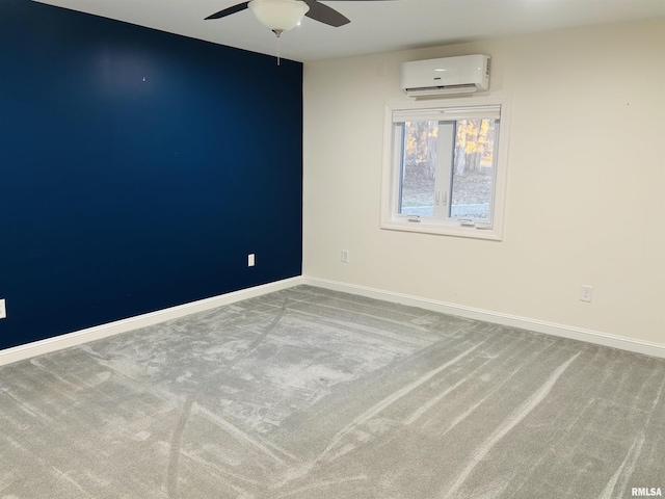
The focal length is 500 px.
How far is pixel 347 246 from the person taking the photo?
502 cm

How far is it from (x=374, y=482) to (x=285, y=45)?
343 centimetres

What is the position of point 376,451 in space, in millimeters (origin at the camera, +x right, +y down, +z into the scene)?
(200, 914, 2266)

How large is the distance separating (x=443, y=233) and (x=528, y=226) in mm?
730

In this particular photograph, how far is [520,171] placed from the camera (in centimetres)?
392

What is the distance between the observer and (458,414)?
2.62 meters

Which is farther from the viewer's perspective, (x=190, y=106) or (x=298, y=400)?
(x=190, y=106)

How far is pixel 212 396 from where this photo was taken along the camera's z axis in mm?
2773

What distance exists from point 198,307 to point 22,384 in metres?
1.61

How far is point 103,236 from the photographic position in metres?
3.61

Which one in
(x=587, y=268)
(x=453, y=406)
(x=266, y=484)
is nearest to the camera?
(x=266, y=484)

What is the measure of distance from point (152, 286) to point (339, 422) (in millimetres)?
2145

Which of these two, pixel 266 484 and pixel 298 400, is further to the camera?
pixel 298 400

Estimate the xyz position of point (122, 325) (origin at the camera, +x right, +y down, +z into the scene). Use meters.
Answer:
(-1.58, 0.57, 3.77)

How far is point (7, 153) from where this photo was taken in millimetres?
3064

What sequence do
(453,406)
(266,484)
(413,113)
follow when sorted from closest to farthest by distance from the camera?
(266,484), (453,406), (413,113)

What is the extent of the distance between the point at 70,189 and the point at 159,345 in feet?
4.01

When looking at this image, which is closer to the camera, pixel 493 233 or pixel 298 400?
pixel 298 400

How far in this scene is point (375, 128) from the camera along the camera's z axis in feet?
15.2

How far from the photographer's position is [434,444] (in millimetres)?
2336

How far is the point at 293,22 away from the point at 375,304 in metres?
3.34

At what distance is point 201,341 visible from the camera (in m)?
3.63

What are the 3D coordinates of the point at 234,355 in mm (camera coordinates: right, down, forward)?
(-664, 713, 3389)
